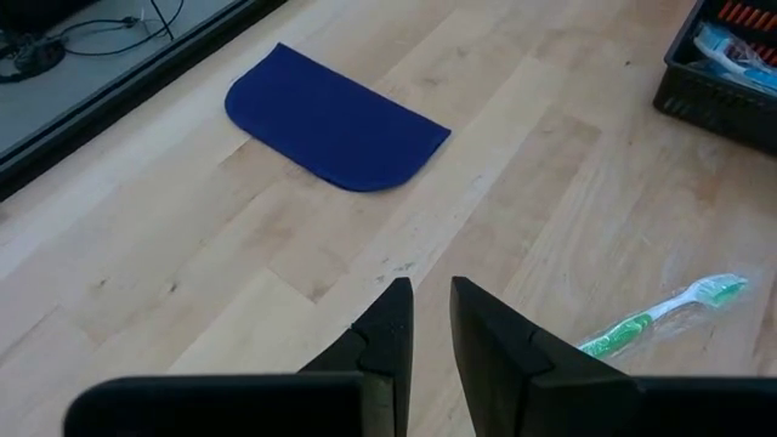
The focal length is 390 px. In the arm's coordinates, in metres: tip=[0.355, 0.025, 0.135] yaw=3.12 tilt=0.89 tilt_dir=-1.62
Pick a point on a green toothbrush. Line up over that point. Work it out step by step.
Green toothbrush: at (713, 290)
Where the gripper would land: (403, 380)
Gap right in the picture ≈ 0.203 m
Gap up in the picture ≈ 0.051 m
Picture right, in the arm's axes = (cos(yaw), sin(yaw)) = (cos(3.12), sin(3.12)) = (-1.000, 0.022)
Picture up, in the arm's axes = (-sin(yaw), cos(yaw)) = (-0.022, -1.000)
Move = gap right · picture right + gap up · picture up = 0.203 · (-1.000, 0.022) + 0.051 · (-0.022, -1.000) = (-0.204, -0.047) m
Target = tip + move = (0.355, 0.025) + (-0.204, -0.047) = (0.151, -0.022) m
Length of the move = √((-0.204)² + (-0.047)²) = 0.209 m
Lined up to begin with (within 0.02 m)? 0.209 ≥ 0.02, so no
